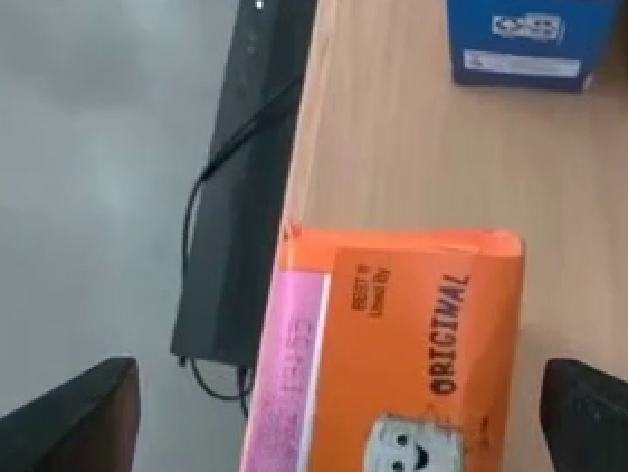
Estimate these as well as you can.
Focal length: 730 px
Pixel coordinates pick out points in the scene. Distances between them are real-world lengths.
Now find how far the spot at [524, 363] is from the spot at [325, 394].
About 12.9 cm apart.

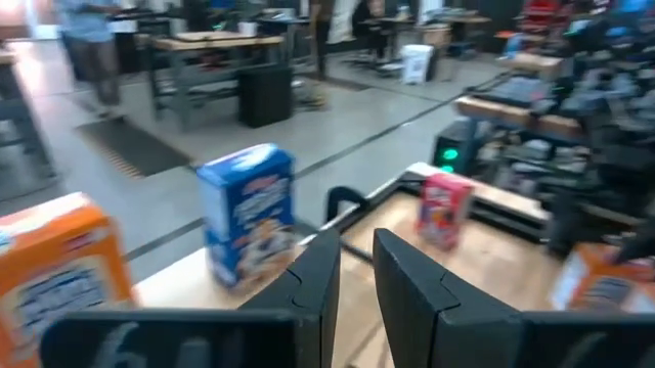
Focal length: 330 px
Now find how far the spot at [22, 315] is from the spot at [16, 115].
About 292.4 cm apart.

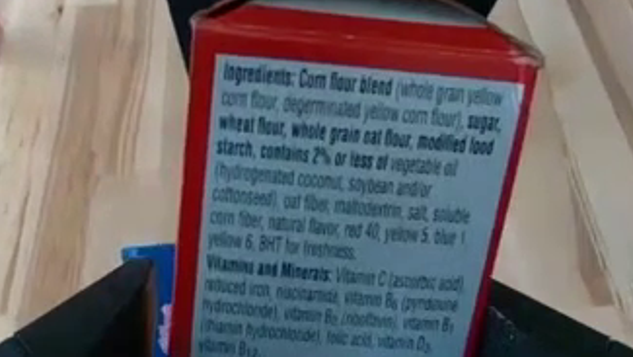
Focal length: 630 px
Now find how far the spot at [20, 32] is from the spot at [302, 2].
About 48.7 cm apart.

